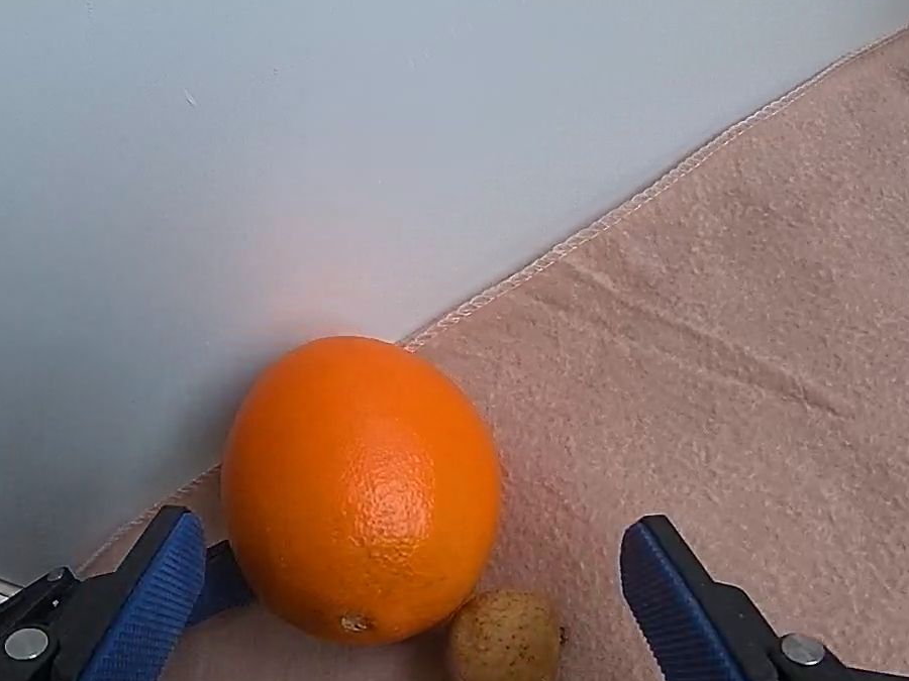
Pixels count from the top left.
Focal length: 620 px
### Would a sleeve tailored to the small brown fruit @ [500, 648] be too loose on the large orange @ [362, 489]?
No

### Answer true or false: the small brown fruit @ [500, 648] would be the longer one if set beside the large orange @ [362, 489].
False

### In the camera's view, which way would the large orange @ [362, 489] need to slide to line up with the small brown fruit @ [500, 648]: right or left?
Right

